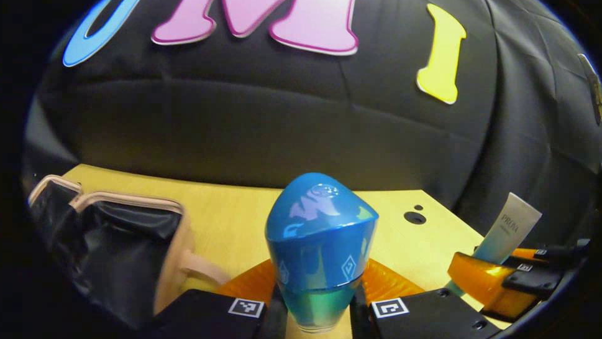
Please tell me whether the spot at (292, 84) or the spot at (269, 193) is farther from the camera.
the spot at (269, 193)
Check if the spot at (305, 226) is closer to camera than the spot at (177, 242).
yes
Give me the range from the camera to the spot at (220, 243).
approximately 275 mm
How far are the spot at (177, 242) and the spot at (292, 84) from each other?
approximately 309 mm
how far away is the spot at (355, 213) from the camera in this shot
approximately 71 mm
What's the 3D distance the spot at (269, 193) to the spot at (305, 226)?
approximately 359 mm
